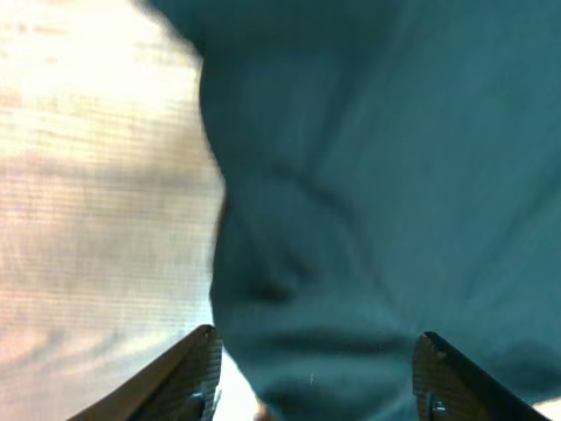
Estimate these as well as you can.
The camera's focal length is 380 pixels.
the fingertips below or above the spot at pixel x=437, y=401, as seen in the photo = Above
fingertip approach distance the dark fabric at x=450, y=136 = 113 millimetres
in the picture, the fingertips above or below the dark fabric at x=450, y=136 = Below
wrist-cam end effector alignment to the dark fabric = Right: 65 millimetres; up: 23 millimetres
